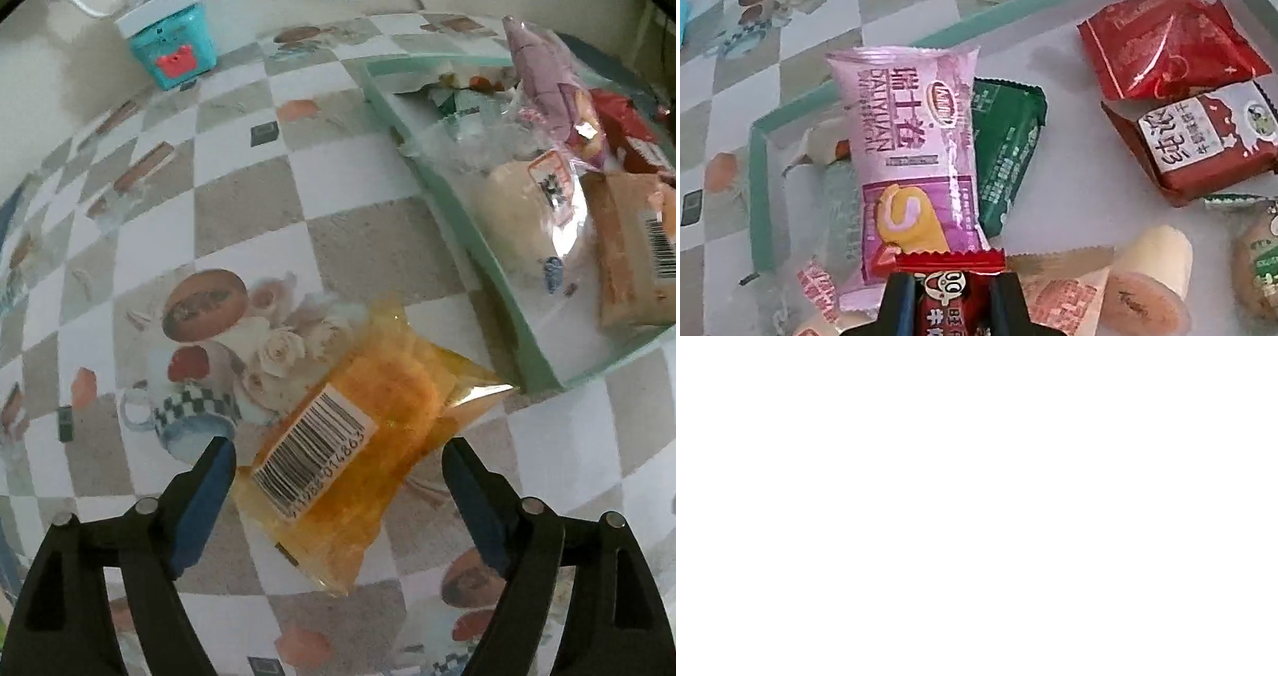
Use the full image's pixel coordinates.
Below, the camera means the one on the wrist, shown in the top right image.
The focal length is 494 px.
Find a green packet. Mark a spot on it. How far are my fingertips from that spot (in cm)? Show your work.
Where the fingertips would meet: at (950, 292), depth ≈ 12.9 cm
Green packet: at (1006, 144), depth ≈ 22.2 cm
Ahead = object depth − fingertip depth = 22.2 − 12.9 = 9.3 cm
Right of the fingertips ≈ 2.6 cm
Down from the fingertips ≈ -4.2 cm
Distance = √(ahead² + right² + down²) = √(9.3² + 2.6² + (-4.2)²) = 10.5 cm
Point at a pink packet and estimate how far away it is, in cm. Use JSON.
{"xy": [914, 153], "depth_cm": 18.2}
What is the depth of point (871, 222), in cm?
18.0
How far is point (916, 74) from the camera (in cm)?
19.0
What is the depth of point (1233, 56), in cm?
19.9
